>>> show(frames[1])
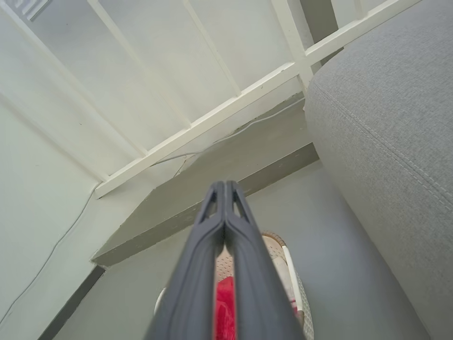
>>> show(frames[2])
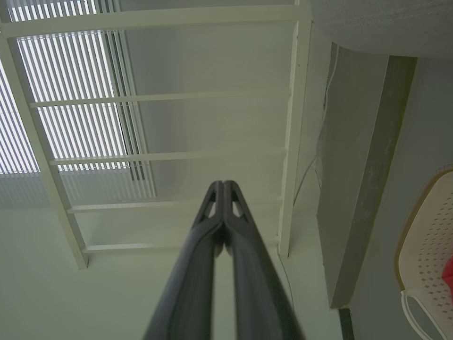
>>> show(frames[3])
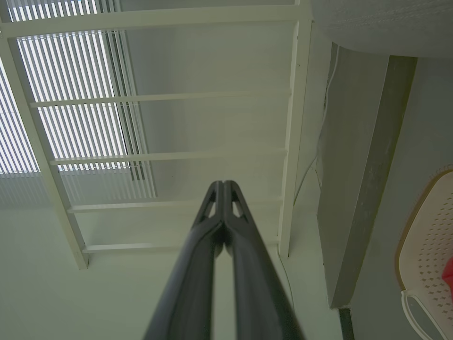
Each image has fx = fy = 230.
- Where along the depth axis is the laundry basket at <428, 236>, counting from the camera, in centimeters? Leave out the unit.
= 43.7
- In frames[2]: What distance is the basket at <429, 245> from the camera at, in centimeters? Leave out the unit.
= 44.2
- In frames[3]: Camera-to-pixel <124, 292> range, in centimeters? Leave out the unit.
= 95.0
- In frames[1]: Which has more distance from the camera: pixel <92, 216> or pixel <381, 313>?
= pixel <92, 216>
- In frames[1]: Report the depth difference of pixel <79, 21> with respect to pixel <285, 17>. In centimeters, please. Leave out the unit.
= 13.8
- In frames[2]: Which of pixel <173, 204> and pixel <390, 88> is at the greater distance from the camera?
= pixel <173, 204>
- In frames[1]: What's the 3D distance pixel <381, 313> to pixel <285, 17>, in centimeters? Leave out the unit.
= 70.9
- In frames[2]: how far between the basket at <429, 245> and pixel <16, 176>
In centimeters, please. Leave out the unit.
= 157.7
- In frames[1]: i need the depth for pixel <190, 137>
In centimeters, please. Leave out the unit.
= 78.8
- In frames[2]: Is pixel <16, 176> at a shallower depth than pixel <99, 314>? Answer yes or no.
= no
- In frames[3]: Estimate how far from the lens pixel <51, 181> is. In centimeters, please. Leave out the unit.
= 80.4
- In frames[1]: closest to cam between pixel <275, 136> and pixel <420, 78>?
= pixel <420, 78>
